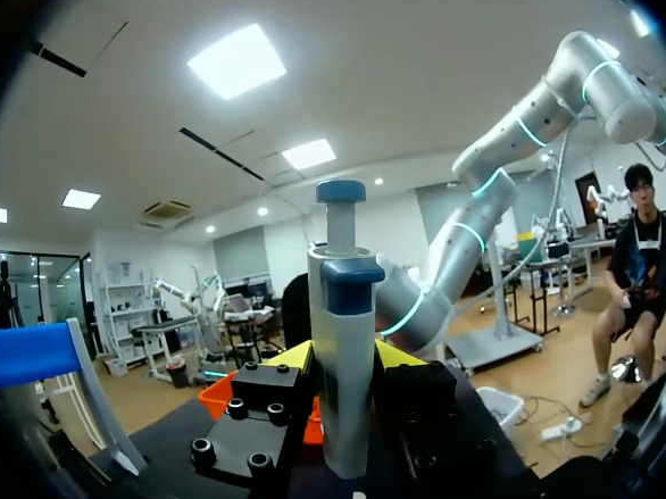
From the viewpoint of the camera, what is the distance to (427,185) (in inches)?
198.42

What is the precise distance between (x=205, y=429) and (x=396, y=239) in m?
5.032

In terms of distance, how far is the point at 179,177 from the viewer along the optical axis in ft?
8.675

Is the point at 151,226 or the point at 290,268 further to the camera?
the point at 290,268

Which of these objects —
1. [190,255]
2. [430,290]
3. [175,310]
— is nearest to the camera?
[430,290]

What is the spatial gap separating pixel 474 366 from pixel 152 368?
147.88 inches

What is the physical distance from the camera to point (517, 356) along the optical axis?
1454mm

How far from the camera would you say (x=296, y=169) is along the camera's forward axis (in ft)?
11.359

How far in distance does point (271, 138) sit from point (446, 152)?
269.4cm

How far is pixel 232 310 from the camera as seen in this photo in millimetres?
2301

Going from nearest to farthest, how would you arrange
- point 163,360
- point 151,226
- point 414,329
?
point 414,329 → point 163,360 → point 151,226

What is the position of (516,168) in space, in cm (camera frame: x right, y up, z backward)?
(428.8, 192.9, -423.7)

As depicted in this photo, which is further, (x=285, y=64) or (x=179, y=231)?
(x=179, y=231)

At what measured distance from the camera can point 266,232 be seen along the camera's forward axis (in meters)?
5.647

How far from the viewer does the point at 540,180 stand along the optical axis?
4264 mm

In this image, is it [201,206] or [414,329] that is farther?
[201,206]

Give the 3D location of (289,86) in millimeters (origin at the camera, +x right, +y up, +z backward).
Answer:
(-392, 1411, -1730)

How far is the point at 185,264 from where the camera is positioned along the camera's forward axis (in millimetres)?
5047

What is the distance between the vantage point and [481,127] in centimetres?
270.5

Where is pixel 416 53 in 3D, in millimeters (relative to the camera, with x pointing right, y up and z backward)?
(682, 1656, -1444)

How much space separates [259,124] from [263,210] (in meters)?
2.619

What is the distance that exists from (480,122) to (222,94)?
3.152m

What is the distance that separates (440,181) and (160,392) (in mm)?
6101
